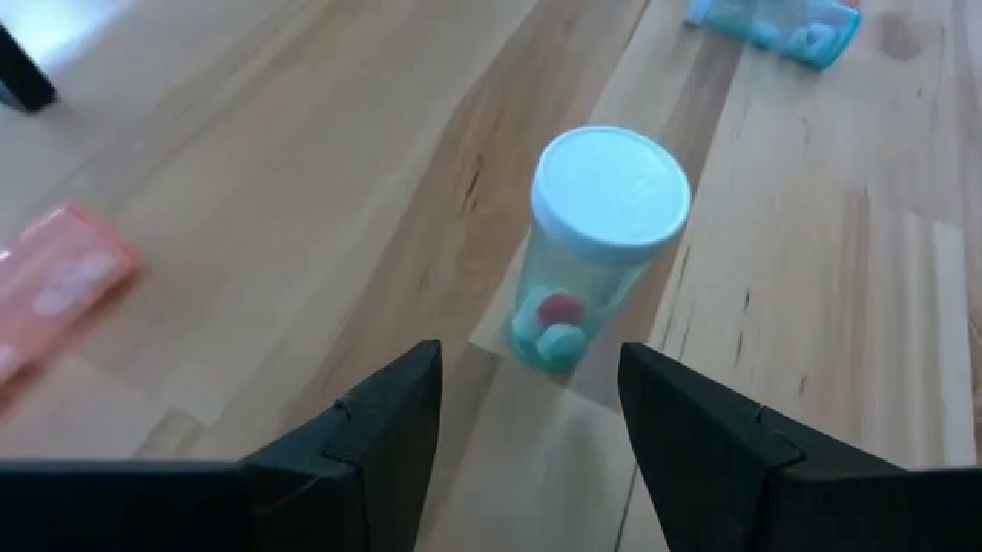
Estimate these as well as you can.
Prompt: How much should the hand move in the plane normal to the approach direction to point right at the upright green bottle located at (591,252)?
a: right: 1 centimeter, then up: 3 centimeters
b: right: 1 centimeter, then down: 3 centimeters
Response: a

